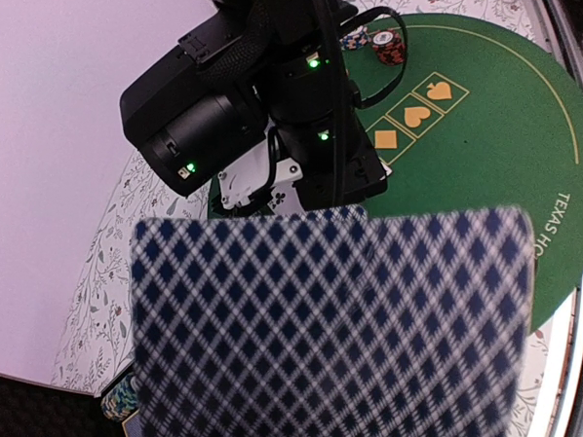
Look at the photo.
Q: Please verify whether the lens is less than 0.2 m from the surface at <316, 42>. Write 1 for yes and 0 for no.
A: 1
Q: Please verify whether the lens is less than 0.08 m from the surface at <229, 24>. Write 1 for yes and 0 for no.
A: 0
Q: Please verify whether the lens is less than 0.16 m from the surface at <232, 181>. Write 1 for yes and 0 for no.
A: 0
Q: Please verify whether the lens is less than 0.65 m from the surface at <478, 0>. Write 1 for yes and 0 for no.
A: 1
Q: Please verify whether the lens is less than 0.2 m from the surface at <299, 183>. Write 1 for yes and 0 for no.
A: 0
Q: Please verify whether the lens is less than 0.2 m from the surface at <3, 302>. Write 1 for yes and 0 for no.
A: 0
